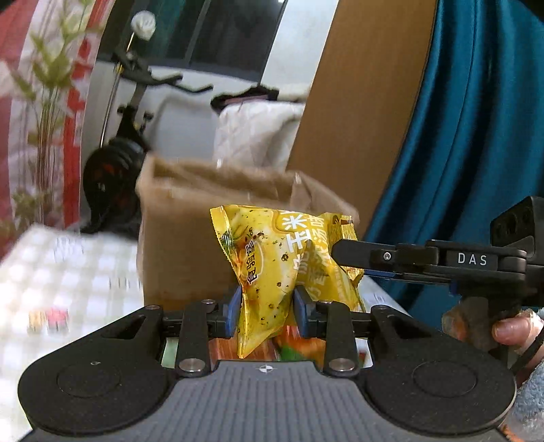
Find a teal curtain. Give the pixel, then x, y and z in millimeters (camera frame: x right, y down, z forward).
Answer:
[476,136], at (550, -249, 482)

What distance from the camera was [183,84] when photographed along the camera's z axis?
1.185 metres

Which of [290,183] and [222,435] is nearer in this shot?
[222,435]

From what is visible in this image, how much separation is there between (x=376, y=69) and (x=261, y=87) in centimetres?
49.3

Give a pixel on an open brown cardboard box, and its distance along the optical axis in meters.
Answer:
(180, 238), 0.254 meters

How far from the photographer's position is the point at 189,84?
1.186 m

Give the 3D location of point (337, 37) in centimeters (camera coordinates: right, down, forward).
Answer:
(19.2, -55.5, 56.3)

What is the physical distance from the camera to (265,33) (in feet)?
3.699

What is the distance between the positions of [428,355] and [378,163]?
73.5 cm

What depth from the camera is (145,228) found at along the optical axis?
0.773 feet

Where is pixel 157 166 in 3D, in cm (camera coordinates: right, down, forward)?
(-17.3, -9.7, 35.3)

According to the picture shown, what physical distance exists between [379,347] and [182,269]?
24.2cm

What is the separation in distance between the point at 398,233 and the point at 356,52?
566 millimetres

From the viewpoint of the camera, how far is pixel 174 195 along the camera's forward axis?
231 mm

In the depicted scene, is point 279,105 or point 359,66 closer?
point 359,66

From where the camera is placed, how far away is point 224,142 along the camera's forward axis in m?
0.882

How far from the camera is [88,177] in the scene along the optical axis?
1.126m

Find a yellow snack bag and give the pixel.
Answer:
[272, 245]

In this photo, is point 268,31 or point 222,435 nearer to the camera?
point 222,435

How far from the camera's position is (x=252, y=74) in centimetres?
123.1

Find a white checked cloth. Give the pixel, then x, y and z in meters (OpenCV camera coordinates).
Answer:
(68, 272), at (-0.360, 0.076, 0.344)

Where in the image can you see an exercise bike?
(126, 153)
